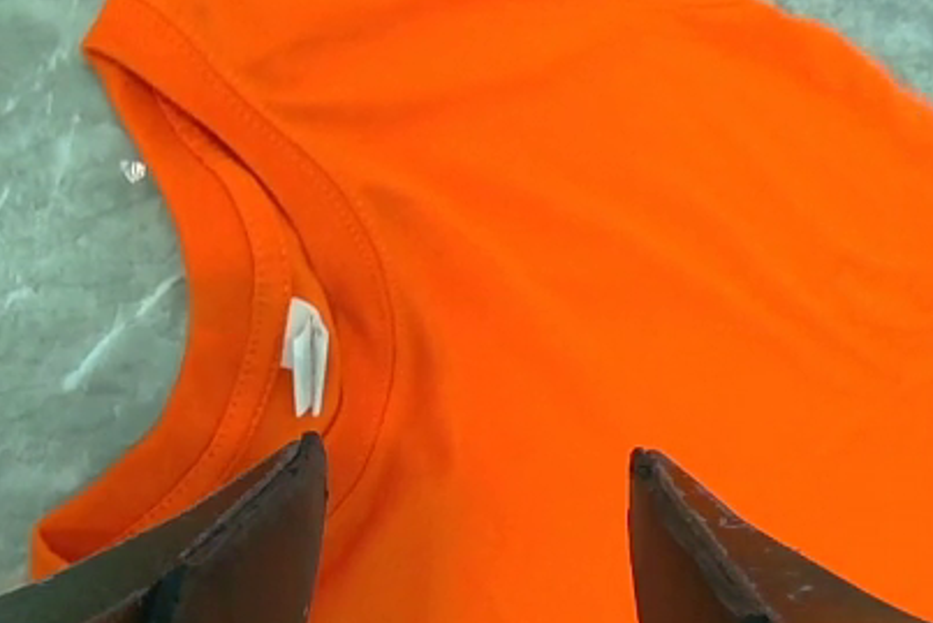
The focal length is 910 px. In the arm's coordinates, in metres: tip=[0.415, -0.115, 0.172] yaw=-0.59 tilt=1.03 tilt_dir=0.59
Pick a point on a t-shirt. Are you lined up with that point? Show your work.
T-shirt: at (454, 86)
Spot straight below the gripper: (229, 427)
Offset right in the image ~ 0.074 m
Offset up in the image ~ 0.118 m
Image right, in the arm's axes = (cos(yaw), sin(yaw)) = (cos(-0.59), sin(-0.59)) = (0.831, -0.556)
Image up, in the arm's axes = (-sin(yaw), cos(yaw)) = (0.556, 0.831)
Move = offset right * image right + offset up * image up = 0.074 * (0.831, -0.556) + 0.118 * (0.556, 0.831) = (0.127, 0.057) m
New position = tip + move = (0.415, -0.115) + (0.127, 0.057) = (0.542, -0.058) m
Distance to move = sqrt(0.127**2 + 0.057**2) = 0.139 m
Lined up (within 0.02 m)? 0.139 >= 0.02, so no
